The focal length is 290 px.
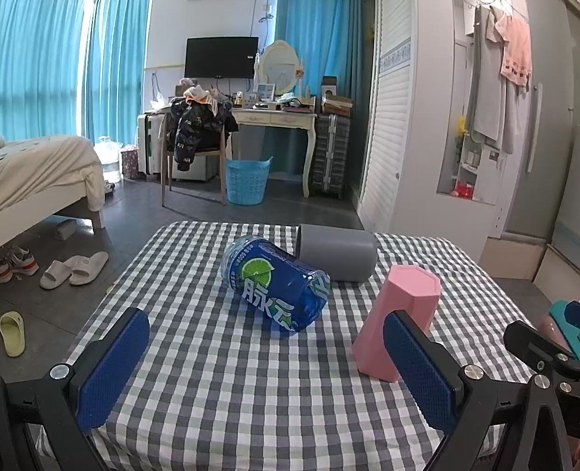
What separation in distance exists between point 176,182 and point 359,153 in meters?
1.68

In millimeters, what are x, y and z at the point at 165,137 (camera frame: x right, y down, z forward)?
(-828, -661, 1729)

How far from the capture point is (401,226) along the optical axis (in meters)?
1.31

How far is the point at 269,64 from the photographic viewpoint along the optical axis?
2319 millimetres

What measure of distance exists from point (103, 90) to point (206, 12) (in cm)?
159.1

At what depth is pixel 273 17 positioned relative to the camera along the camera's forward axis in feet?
7.22

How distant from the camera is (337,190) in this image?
96.24 inches

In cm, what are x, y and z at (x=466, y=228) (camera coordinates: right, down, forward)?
(92.2, -3.3, 129.0)

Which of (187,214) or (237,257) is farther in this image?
(187,214)

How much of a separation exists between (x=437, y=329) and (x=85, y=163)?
5.580 ft

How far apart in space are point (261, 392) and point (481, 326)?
0.29 meters

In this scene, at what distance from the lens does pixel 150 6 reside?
216.4 centimetres

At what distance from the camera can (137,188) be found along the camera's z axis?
229.3 centimetres

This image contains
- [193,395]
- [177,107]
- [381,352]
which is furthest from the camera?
[177,107]

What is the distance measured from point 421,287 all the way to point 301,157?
2542mm

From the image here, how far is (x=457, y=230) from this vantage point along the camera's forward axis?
1298mm

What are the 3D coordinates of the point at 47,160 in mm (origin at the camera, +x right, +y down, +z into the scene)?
(-1166, -362, 987)

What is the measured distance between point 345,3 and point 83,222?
2932 millimetres

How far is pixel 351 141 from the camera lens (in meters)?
2.39

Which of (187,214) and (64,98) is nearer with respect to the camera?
(187,214)

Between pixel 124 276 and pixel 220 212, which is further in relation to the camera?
pixel 220 212

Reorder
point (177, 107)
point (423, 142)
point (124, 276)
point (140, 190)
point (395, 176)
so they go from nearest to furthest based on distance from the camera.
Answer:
point (124, 276), point (423, 142), point (395, 176), point (177, 107), point (140, 190)

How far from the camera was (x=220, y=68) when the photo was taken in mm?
2395
